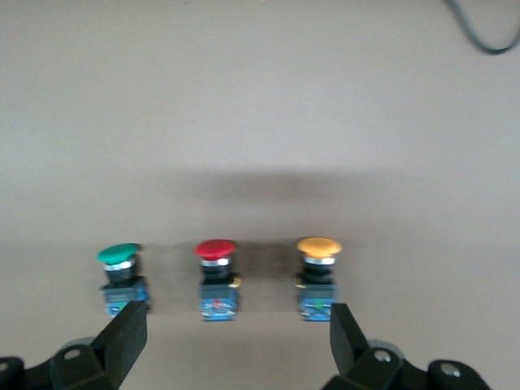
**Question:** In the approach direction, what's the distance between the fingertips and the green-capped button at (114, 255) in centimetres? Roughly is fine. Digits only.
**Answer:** 15

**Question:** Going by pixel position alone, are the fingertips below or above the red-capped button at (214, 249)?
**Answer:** below

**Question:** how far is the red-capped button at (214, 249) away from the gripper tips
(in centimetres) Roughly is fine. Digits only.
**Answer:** 15

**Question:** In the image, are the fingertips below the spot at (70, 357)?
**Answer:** no

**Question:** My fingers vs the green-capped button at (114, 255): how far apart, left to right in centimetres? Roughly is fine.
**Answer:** 13 left

